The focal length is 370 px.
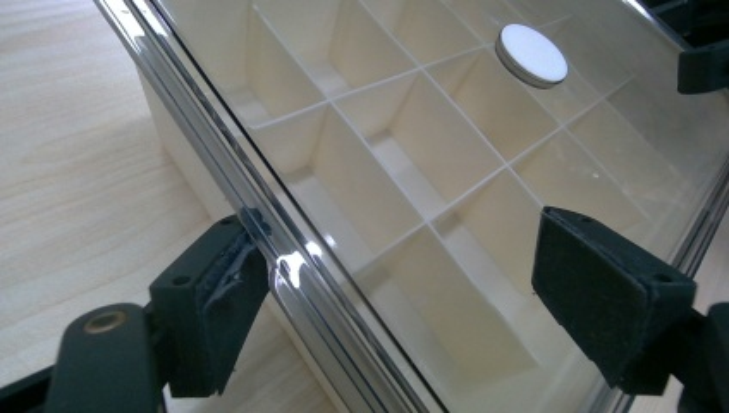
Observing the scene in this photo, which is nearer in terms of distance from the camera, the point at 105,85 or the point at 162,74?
the point at 162,74

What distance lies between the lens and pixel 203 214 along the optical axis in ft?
0.55

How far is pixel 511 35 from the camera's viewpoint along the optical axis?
0.544 ft

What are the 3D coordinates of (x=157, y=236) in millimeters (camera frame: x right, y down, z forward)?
(-87, 12, 155)

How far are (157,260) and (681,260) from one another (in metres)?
0.19

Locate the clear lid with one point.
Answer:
(447,129)

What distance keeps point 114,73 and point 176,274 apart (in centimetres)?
16.8

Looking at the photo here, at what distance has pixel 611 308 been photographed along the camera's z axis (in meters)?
0.07

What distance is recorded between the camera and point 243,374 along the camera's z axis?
142 millimetres

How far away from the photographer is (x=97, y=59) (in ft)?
0.60

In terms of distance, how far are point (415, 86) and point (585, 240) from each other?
13.1 centimetres

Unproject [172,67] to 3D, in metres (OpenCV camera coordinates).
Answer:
(-0.046, -0.033, 0.088)

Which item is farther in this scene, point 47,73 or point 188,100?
point 47,73

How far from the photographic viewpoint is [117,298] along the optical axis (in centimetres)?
14.1

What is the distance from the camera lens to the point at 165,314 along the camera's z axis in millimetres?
62

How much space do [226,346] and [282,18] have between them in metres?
0.17

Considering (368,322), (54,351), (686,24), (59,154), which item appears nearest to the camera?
(368,322)

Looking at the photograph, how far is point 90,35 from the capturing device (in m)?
0.19

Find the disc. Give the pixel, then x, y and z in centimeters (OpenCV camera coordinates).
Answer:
(530,54), at (7.3, -6.7, 16.4)
